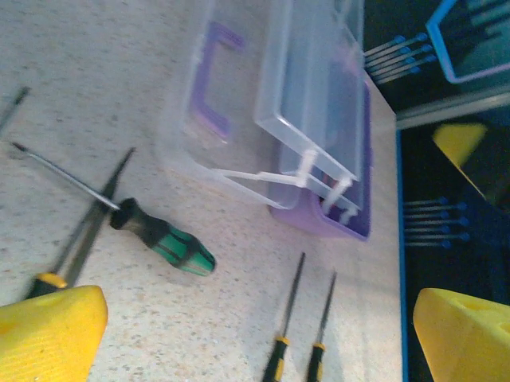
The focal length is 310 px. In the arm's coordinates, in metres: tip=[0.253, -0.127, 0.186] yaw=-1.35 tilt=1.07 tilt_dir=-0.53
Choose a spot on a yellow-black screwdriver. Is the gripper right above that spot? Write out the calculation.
Yellow-black screwdriver: pixel (276, 353)
Where the gripper would land: (60, 280)
Offset right in the image ≈ 0.231 m
Offset up in the image ≈ -0.090 m
Image right, in the arm's axes = (cos(yaw), sin(yaw)) = (cos(-1.35), sin(-1.35)) = (0.219, -0.976)
Image up, in the arm's axes = (-sin(yaw), cos(yaw)) = (0.976, 0.219)
Move = offset right × image right + offset up × image up = 0.231 × (0.219, -0.976) + (-0.090) × (0.976, 0.219) = (-0.037, -0.245) m
Goal = tip + move = (0.253, -0.127) + (-0.037, -0.245) = (0.216, -0.372) m
Distance to move = √((-0.037)² + (-0.245)²) = 0.248 m
Lined up (within 0.02 m)? 0.248 ≥ 0.02, so no
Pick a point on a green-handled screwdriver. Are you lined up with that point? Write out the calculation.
Green-handled screwdriver: pixel (179, 247)
Where the gripper would land: (60, 280)
Offset right in the image ≈ 0.076 m
Offset up in the image ≈ 0.024 m
Image right, in the arm's axes = (cos(yaw), sin(yaw)) = (cos(-1.35), sin(-1.35)) = (0.219, -0.976)
Image up, in the arm's axes = (-sin(yaw), cos(yaw)) = (0.976, 0.219)
Move = offset right × image right + offset up × image up = 0.076 × (0.219, -0.976) + 0.024 × (0.976, 0.219) = (0.040, -0.069) m
Goal = tip + move = (0.253, -0.127) + (0.040, -0.069) = (0.293, -0.196) m
Distance to move = √(0.040² + (-0.069)²) = 0.080 m
Lined up (within 0.02 m)? 0.080 ≥ 0.02, so no
